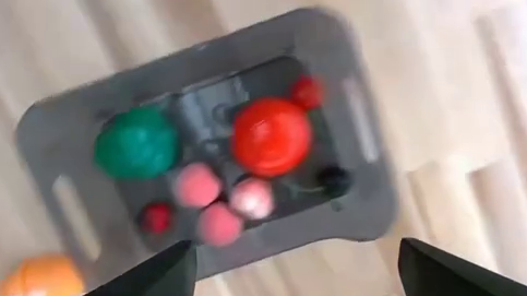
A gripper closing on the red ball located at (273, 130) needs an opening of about 0.053 metres.
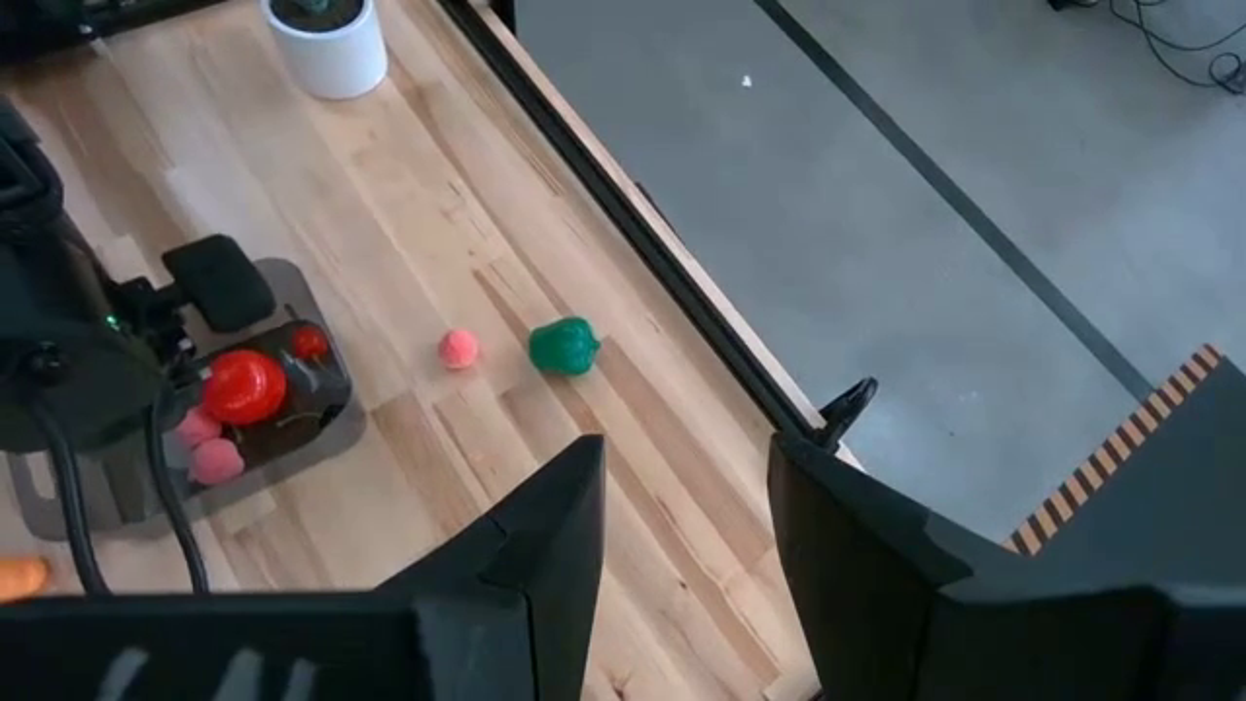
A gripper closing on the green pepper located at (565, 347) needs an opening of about 0.058 metres.
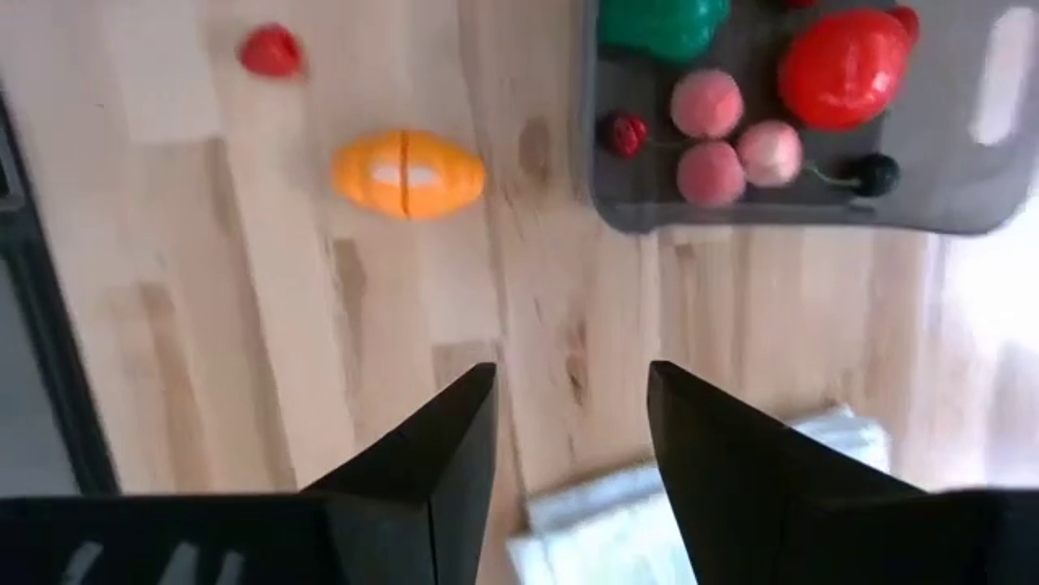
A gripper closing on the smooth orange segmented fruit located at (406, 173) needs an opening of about 0.041 metres.
